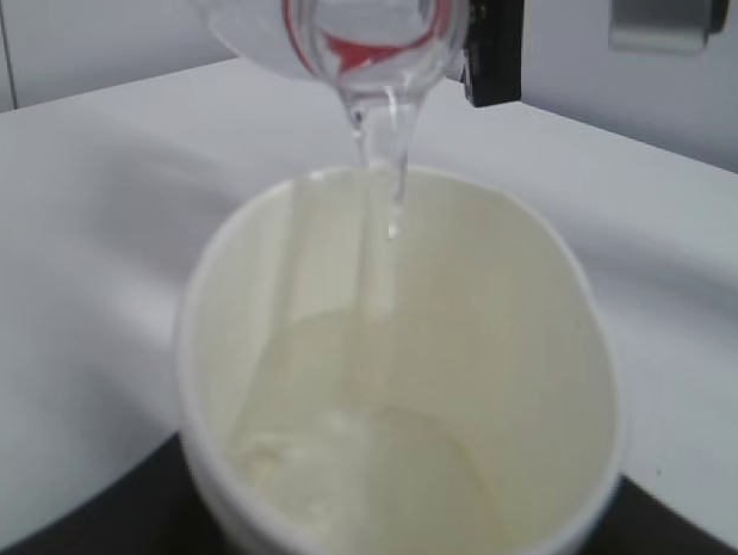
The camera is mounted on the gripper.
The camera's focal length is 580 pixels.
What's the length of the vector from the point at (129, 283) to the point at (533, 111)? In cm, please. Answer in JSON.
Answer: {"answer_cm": 45.3}
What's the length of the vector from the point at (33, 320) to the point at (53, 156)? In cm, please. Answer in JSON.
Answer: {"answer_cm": 14.7}
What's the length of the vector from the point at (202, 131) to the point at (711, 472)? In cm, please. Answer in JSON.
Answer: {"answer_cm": 35.2}
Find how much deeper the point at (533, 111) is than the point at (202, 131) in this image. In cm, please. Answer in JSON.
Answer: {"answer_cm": 17.7}
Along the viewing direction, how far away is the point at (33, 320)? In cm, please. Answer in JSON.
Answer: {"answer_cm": 23.6}
